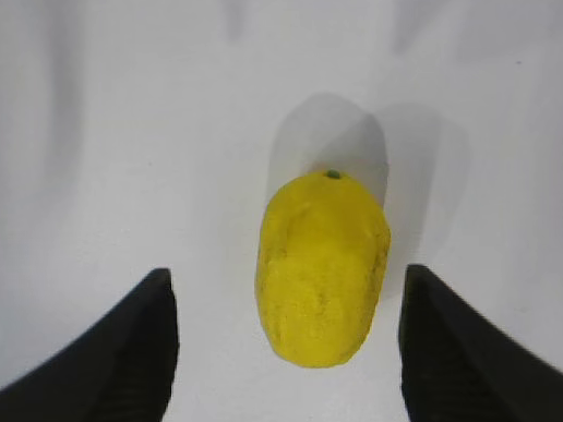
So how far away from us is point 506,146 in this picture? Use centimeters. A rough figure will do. 19 centimeters.
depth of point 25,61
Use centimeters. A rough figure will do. 21 centimeters.
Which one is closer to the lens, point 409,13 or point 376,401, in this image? Point 409,13.
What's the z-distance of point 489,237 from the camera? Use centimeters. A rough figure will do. 20 centimeters.
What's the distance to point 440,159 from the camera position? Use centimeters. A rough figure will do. 19 centimeters.
